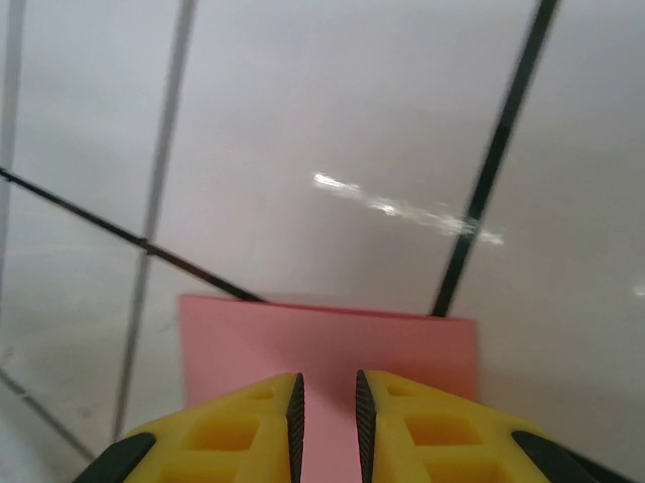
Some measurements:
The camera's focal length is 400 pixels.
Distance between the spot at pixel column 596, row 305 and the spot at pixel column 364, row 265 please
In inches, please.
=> Around 2.0in, point to point.
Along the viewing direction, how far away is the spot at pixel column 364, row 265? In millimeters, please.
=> Depth: 101mm.
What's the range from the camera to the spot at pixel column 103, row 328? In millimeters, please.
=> 156mm from the camera.
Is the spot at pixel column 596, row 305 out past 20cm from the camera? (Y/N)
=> N.
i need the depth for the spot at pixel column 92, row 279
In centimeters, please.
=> Around 15.7cm.
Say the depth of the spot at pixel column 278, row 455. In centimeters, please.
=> I'd say 6.4cm.
